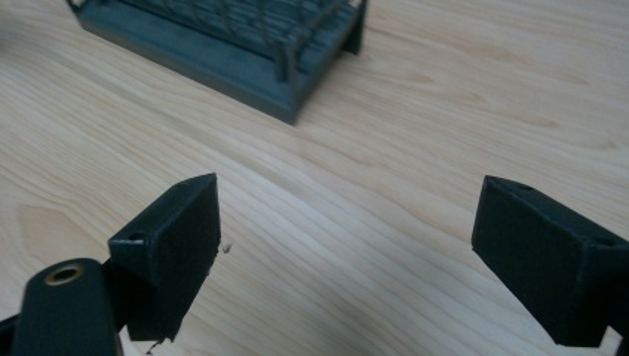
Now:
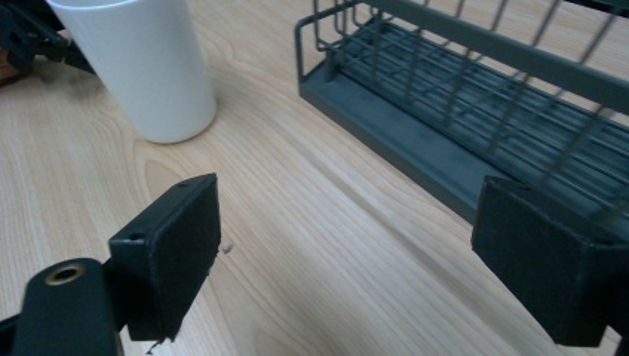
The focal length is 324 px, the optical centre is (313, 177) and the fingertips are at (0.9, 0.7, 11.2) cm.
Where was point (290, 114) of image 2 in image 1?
[70, 45]
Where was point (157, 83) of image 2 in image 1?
out of view
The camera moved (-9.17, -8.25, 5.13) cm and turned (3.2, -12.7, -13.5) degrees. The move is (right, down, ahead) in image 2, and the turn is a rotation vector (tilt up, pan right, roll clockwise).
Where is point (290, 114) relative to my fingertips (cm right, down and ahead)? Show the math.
In image 1: (70, 45)
Lens distortion: small
Corrected for the turn = (70, 45) rotated by (-3.2, 12.7, 13.5) degrees = (200, 41)
Parallax in x = 200 − 290 = -90 px
Pixels from centre = 200 − 313 = -113 px
Depth = (focal length × move right − pixels from centre × move ahead) / parallax = (324 × (-9.17) − (-113) × 5.13) / (-90) = (-2971.08 − (-579.69)) / (-90) = -2391.39 / (-90) = 26.6 cm
Right of the camera = (x − centre x) × depth / focal length = (290 − 313) × 26.6 / 324 = -1.9 cm
Down from the camera = (y − centre y) × depth / focal length = (114 − 177) × 26.6 / 324 = -5.2 cm
Offset = (right, down, depth) − fingertips = (-1.9, -5.2, 26.6) − (0.9, 0.7, 11.2) = (-2.8, -5.9, 15.4) cm
If I closed now, would that point be between the fingertips? no
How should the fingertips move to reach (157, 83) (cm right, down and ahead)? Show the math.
In image 1: out of view, so can't triangulate
Depth ≈ 20.3 cm
Right of the camera = (x − centre x) × depth / focal length = (157 − 313) × 20.3 / 324 = -9.8 cm
Down from the camera = (y − centre y) × depth / focal length = (83 − 177) × 20.3 / 324 = -5.9 cm
Offset = (right, down, depth) − fingertips = (-9.8, -5.9, 20.3) − (0.9, 0.7, 11.2) = (-10.7, -6.6, 9.1) cm
If I closed now, would that point be between the fingertips? no
